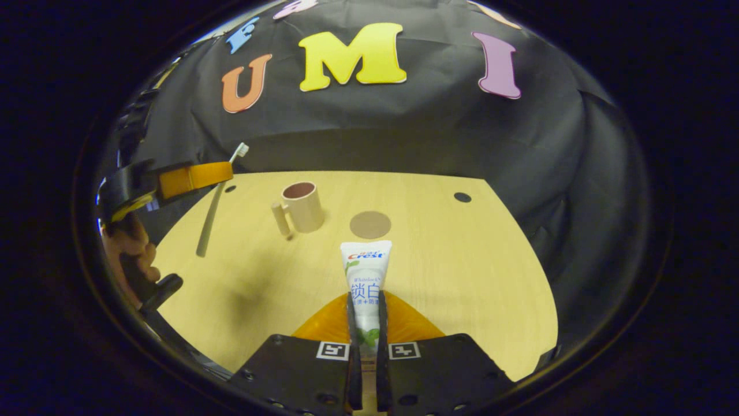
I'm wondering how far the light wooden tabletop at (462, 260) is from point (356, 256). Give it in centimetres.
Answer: ~24.8 centimetres
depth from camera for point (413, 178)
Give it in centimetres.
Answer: I'd say 57.2 centimetres.
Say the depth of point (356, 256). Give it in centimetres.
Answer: Approximately 16.5 centimetres.
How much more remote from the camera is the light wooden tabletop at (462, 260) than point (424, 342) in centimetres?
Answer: The gap is 25.2 centimetres.
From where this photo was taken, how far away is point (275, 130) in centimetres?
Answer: The depth is 54.0 centimetres.
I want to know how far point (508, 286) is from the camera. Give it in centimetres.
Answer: The camera is 24.8 centimetres from point (508, 286).
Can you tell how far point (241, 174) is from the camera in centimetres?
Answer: It's about 68.7 centimetres away.
